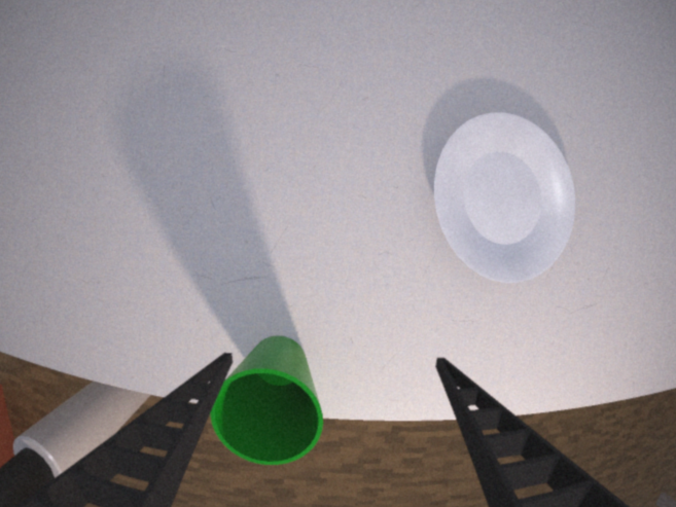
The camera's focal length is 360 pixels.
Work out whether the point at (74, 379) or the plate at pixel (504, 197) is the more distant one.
The point at (74, 379)
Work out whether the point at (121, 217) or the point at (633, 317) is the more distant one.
The point at (633, 317)
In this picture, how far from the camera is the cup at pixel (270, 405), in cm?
Approximately 27.0 cm
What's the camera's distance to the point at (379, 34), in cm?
Approximately 29.9 cm
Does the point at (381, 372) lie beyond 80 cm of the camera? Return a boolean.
False
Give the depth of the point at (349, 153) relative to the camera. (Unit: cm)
Approximately 30.3 cm
